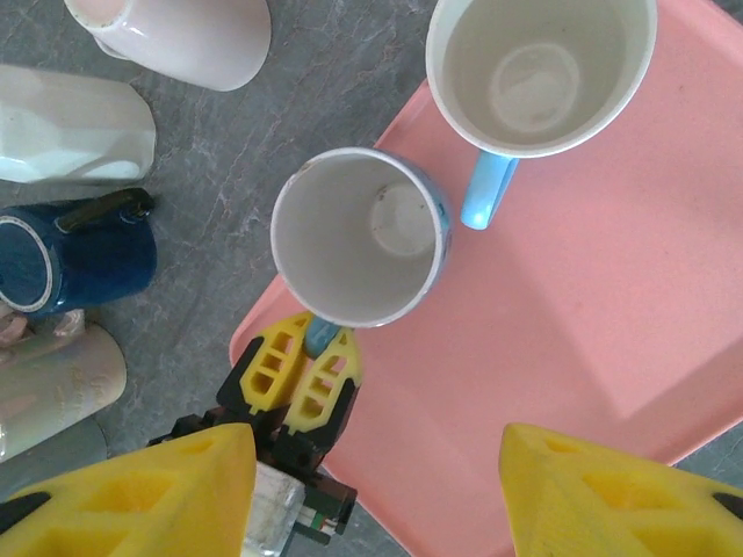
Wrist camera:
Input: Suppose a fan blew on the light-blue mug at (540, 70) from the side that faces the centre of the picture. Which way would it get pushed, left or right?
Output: right
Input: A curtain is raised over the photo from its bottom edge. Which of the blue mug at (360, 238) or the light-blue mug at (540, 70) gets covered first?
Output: the blue mug
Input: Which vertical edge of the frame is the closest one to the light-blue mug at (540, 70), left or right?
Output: right
